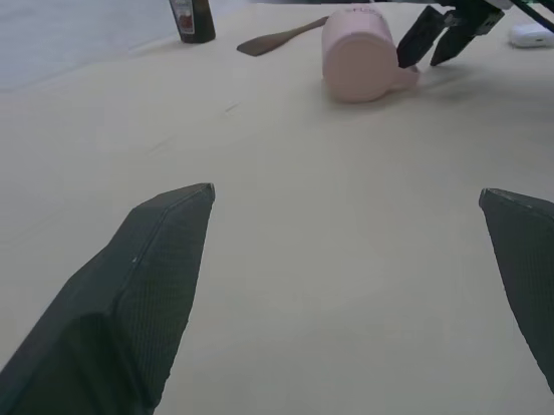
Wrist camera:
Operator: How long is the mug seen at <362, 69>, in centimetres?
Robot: 10.2cm
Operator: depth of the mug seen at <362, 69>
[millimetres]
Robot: 396mm
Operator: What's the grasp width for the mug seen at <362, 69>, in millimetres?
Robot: 72mm
